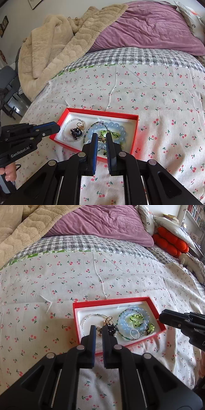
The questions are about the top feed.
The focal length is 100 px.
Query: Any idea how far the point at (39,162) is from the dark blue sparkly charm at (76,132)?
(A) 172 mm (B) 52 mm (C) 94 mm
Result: (A) 172 mm
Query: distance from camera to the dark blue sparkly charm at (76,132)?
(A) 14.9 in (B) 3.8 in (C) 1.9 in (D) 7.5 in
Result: (D) 7.5 in
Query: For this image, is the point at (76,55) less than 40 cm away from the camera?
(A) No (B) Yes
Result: (A) No
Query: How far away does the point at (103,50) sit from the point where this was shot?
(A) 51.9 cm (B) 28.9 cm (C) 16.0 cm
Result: (A) 51.9 cm
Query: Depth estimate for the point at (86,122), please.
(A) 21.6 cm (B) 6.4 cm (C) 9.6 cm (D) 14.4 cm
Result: (A) 21.6 cm
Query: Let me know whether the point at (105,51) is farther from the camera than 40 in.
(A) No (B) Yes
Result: (A) No
